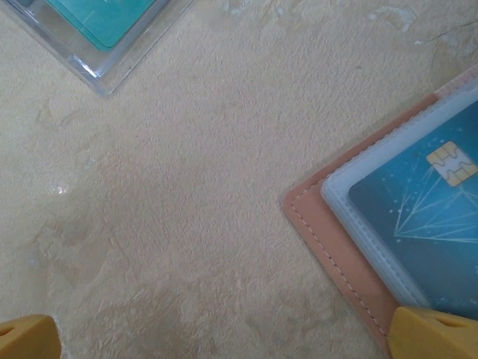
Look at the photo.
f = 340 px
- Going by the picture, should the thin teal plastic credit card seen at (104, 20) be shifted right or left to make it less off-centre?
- right
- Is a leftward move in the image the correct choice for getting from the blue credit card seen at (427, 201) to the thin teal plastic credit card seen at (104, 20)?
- yes
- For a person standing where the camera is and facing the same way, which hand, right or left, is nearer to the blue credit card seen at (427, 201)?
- right
